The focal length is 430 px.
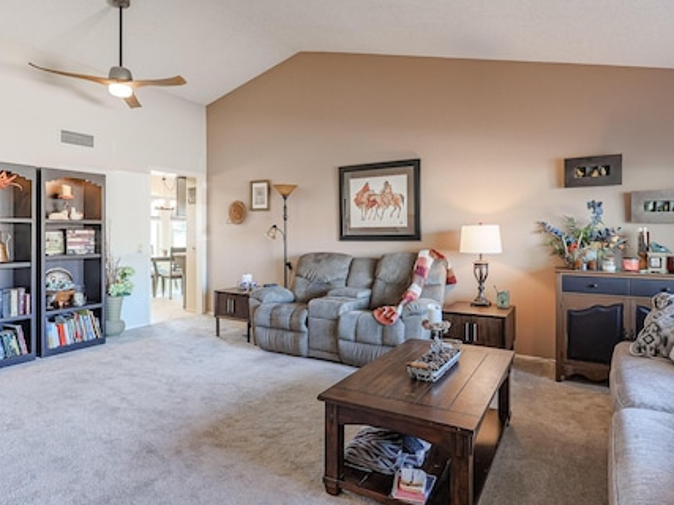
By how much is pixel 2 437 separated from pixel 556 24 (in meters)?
4.38

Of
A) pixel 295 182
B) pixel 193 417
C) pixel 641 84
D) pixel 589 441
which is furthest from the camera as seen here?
pixel 295 182

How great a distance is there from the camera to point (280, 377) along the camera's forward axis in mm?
3575

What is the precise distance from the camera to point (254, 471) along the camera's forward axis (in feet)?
7.19

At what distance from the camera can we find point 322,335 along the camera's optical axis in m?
4.03

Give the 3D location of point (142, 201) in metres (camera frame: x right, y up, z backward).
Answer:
(-2.38, 0.64, -5.43)

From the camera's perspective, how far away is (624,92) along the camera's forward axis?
3.44 m

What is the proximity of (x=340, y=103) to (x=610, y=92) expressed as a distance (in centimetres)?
271

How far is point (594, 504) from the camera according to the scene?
1846 mm

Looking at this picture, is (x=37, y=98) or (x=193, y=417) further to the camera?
(x=37, y=98)

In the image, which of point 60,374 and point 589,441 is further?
point 60,374

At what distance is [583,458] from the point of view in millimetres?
2214

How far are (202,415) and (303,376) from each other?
95 centimetres

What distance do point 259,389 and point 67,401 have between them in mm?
1319

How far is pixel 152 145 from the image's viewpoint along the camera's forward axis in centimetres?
555

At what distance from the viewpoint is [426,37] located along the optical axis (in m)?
3.71

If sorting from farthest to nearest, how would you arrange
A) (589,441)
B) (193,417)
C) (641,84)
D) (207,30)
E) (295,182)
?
1. (295,182)
2. (207,30)
3. (641,84)
4. (193,417)
5. (589,441)

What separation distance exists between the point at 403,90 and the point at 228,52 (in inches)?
82.4

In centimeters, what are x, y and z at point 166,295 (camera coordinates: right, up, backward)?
(-325, -82, -850)

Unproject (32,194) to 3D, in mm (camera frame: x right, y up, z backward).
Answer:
(-2903, 561, -4259)

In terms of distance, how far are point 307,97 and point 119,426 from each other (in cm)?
395

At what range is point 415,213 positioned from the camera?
14.6ft
